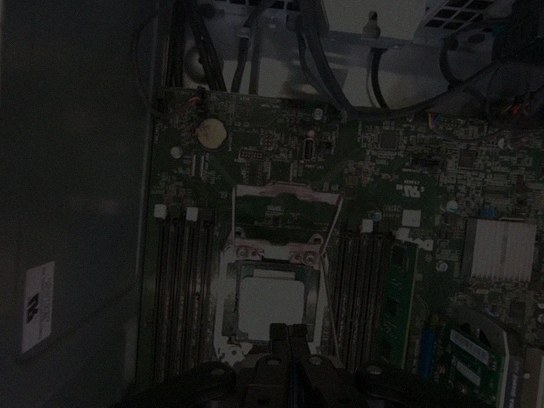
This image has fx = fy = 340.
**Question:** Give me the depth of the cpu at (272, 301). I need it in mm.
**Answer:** 230 millimeters

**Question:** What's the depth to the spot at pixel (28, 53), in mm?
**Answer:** 104 millimeters

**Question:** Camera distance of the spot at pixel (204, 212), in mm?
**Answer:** 217 millimeters

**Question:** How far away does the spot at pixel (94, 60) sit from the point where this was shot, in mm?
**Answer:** 147 millimeters

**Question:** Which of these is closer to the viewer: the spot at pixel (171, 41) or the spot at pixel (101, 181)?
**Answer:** the spot at pixel (101, 181)

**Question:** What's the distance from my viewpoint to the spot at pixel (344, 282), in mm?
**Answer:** 237 millimeters

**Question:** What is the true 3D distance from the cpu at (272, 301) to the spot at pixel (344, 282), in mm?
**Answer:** 53 millimeters

